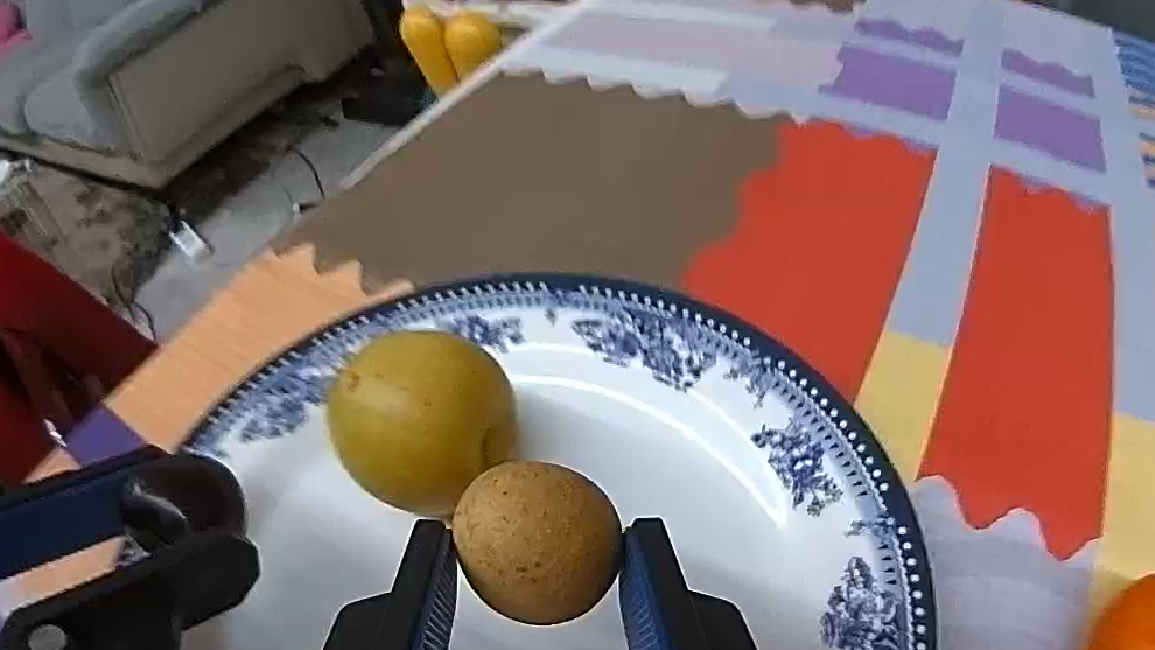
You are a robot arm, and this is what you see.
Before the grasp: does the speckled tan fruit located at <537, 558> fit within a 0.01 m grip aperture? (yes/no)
no

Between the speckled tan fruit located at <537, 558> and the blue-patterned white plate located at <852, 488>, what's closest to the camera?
The closer one is the speckled tan fruit.

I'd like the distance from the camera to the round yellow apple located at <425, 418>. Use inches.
About 6.5 in from the camera.

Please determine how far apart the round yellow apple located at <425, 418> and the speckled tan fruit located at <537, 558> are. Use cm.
My estimate is 6.4 cm.

